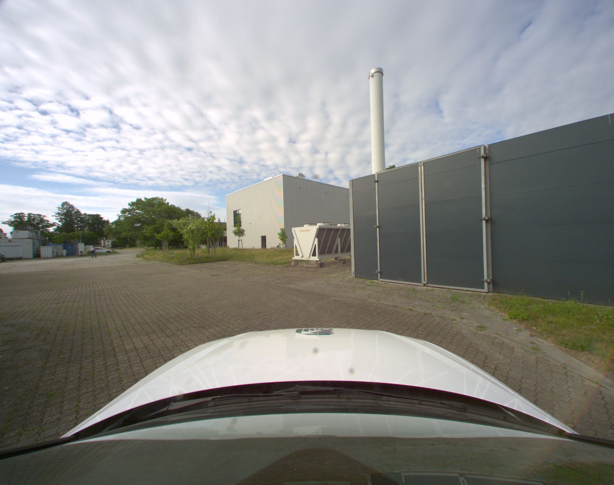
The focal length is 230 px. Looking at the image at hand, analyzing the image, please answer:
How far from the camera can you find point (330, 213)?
53737 millimetres

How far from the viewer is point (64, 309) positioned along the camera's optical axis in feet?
20.2

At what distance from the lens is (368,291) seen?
6.79 m

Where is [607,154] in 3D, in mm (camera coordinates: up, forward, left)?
(1694, 4524, -5826)

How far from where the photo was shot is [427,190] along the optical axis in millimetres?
6767

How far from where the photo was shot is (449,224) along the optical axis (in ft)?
20.9

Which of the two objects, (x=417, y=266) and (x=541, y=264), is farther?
(x=417, y=266)

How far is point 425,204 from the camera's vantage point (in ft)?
22.3

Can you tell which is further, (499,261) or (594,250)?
(499,261)

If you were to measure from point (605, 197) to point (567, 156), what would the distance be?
1.04 m

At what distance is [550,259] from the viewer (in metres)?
5.09

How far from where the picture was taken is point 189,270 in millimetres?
15843

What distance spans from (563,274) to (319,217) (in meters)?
46.5

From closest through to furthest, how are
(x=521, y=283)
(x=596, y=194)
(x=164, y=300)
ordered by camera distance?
(x=596, y=194)
(x=521, y=283)
(x=164, y=300)

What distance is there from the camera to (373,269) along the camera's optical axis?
326 inches

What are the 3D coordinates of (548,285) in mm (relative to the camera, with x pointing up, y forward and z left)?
(-979, 5136, -5294)

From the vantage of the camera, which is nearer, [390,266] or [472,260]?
[472,260]

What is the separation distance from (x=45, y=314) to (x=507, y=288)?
1153cm

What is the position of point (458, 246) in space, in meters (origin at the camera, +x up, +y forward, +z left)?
(-0.13, 6.21, -3.99)

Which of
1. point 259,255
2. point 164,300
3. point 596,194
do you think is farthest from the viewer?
point 259,255

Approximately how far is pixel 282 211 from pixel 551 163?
134 feet

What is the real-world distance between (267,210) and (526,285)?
150ft

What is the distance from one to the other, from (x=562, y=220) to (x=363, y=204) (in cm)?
503
